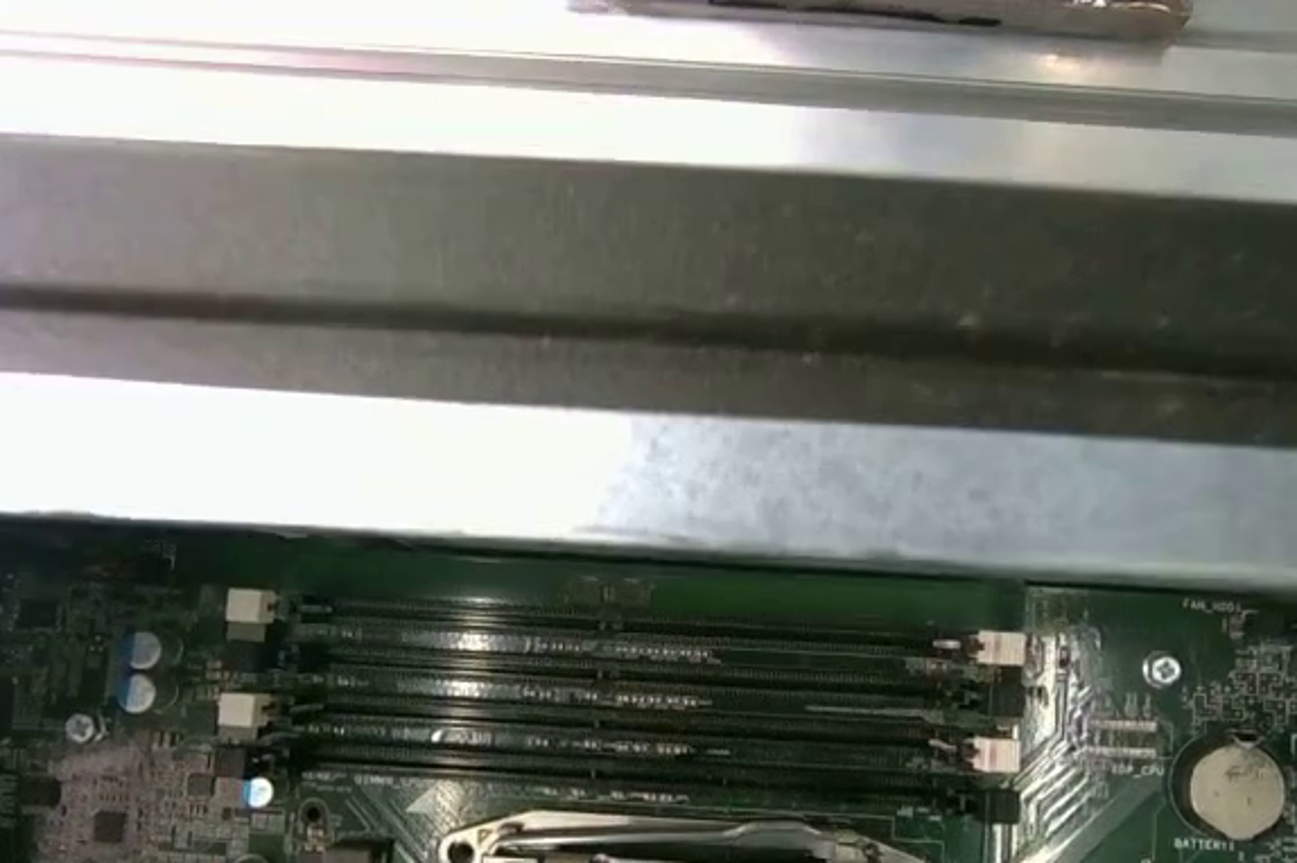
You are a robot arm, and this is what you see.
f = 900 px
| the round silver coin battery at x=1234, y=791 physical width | 2 centimetres |
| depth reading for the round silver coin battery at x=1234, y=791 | 18 centimetres |
